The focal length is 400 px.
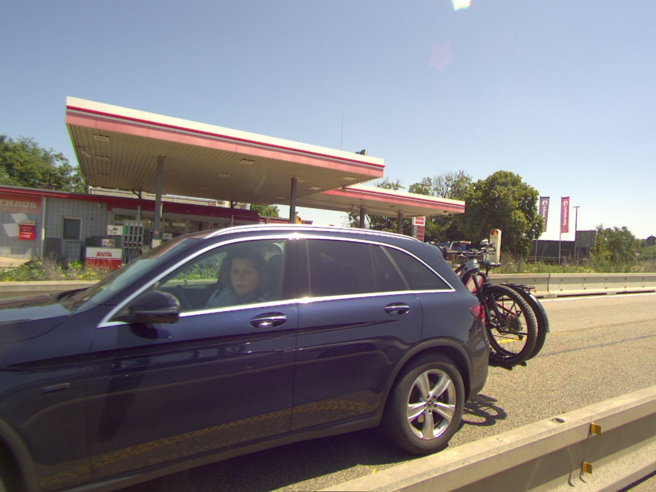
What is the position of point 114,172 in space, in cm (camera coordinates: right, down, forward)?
(-1126, -372, 2156)

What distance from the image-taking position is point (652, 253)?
2267 cm

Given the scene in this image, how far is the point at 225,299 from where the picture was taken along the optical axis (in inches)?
93.5

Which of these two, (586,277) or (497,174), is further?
(497,174)

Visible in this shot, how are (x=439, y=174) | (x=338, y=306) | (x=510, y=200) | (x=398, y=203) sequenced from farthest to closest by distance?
(x=439, y=174), (x=510, y=200), (x=398, y=203), (x=338, y=306)

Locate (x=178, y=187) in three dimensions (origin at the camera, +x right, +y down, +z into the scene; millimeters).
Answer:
(-9557, -3577, 25989)

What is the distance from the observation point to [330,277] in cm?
316

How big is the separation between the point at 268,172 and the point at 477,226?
3587 cm

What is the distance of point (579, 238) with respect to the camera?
164 ft

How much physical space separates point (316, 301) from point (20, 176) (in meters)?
51.8

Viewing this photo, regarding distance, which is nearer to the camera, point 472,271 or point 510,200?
point 472,271

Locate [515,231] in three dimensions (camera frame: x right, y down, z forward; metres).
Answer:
(21.12, -1.59, 45.11)

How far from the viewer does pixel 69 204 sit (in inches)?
968

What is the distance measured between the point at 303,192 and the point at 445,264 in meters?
22.1

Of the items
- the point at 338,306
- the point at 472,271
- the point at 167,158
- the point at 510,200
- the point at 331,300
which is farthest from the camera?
the point at 510,200

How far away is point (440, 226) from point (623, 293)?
51195 millimetres

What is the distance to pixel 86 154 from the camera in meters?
15.6

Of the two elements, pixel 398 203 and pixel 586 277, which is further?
pixel 398 203

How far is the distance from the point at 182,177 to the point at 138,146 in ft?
21.3

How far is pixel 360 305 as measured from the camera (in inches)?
109

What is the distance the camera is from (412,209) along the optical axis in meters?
31.8

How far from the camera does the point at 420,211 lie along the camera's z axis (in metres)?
32.3

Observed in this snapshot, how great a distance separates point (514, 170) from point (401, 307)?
49.7m
